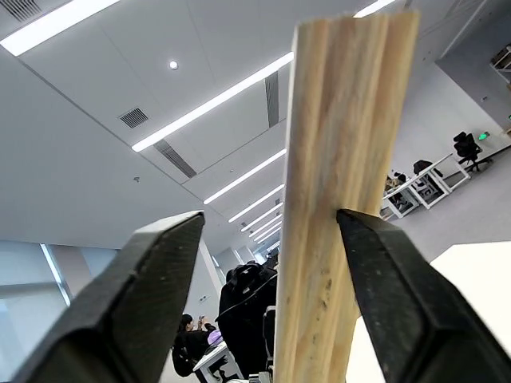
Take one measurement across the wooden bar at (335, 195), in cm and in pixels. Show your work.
Actual size ≈ 4.1 cm
Edge pixels: (286, 188), (380, 203)
Size in pixels = √((380 - 286)² + (203 - 188)²) = 95 px
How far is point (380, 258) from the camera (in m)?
0.067
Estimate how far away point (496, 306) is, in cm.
40.2
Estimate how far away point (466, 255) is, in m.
0.639
